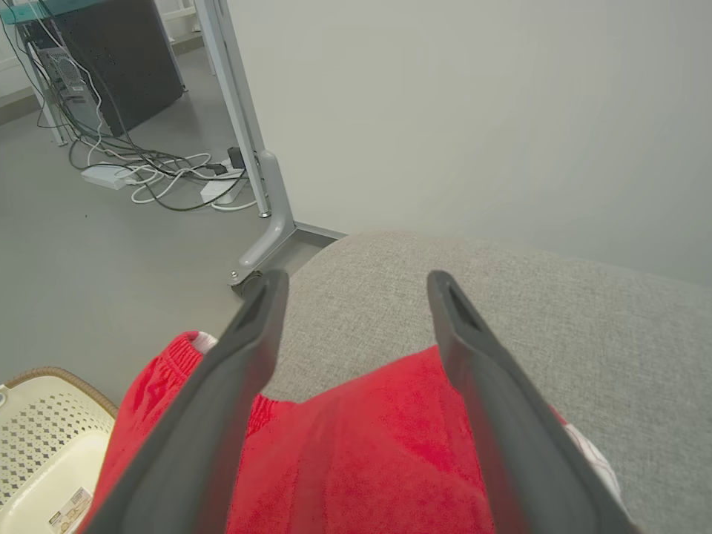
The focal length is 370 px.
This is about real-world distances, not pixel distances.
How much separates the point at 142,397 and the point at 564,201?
0.541 meters

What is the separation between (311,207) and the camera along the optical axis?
0.792 metres

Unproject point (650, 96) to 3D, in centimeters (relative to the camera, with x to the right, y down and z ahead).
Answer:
(32.9, -19.1, 37.8)

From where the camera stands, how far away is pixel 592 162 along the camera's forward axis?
1.483ft

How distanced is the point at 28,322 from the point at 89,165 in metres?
0.842

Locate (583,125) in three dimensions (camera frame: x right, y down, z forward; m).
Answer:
(0.283, -0.175, 0.431)

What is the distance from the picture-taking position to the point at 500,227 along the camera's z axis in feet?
1.909

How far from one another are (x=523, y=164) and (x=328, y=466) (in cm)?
49.7

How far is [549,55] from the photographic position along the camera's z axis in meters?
0.402

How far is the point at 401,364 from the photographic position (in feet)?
0.538

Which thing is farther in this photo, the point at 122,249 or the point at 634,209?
the point at 122,249

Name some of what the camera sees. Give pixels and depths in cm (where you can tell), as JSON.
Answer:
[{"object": "metal leg", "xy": [258, 186]}, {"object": "garment", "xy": [354, 446], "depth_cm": 12.8}, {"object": "floor", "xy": [6, 244], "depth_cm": 110.2}, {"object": "dark computer case", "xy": [116, 58], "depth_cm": 147.6}]

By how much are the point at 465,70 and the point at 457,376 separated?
1.602 feet

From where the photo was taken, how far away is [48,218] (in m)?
1.172

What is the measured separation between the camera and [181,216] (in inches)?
41.77

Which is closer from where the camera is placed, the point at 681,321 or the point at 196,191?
the point at 681,321

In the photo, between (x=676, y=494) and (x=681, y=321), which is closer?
(x=676, y=494)

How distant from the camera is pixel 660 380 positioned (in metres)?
0.186
